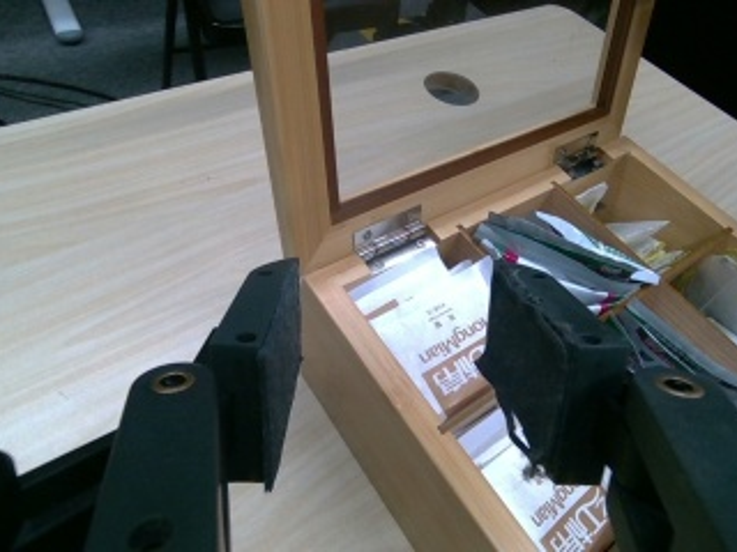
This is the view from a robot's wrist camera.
The box sits 226 millimeters from the camera.
In reality, the hinge @ (392,238) is 18 millimeters wide.
